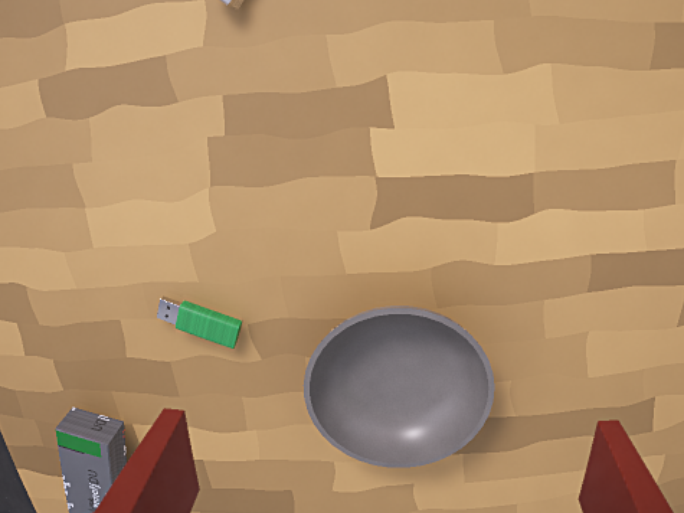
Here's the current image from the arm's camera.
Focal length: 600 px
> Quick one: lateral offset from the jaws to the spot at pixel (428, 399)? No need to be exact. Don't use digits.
right: two centimetres
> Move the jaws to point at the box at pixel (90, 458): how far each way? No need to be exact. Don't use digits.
left: eighteen centimetres, down: fourteen centimetres
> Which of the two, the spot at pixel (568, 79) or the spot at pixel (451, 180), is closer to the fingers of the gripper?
the spot at pixel (451, 180)
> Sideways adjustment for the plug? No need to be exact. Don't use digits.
left: ten centimetres
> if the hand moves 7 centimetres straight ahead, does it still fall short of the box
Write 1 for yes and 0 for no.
1
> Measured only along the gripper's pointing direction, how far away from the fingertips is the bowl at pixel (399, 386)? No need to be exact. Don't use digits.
seventeen centimetres
